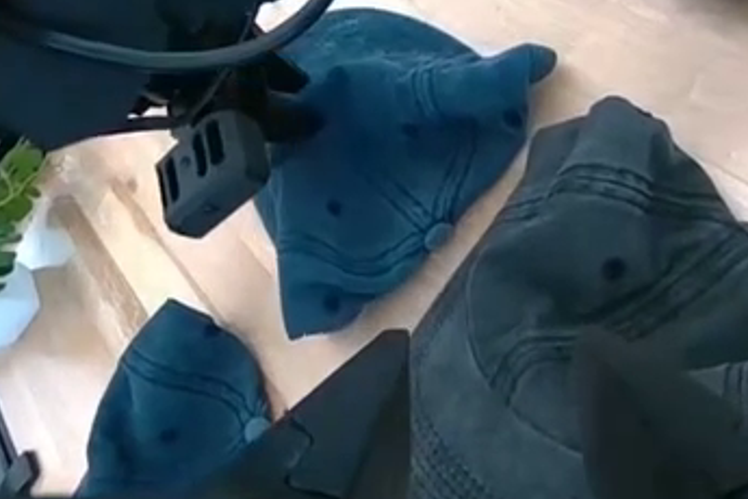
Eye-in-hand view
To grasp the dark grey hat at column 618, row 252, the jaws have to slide right.
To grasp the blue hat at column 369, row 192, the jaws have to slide left.
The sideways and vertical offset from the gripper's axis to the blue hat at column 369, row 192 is 34mm to the left and 56mm down.
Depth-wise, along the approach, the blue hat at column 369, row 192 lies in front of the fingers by 272mm.
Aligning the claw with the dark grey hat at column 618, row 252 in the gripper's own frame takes 70mm to the right and 47mm down.
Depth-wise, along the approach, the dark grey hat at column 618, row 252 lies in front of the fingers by 160mm.
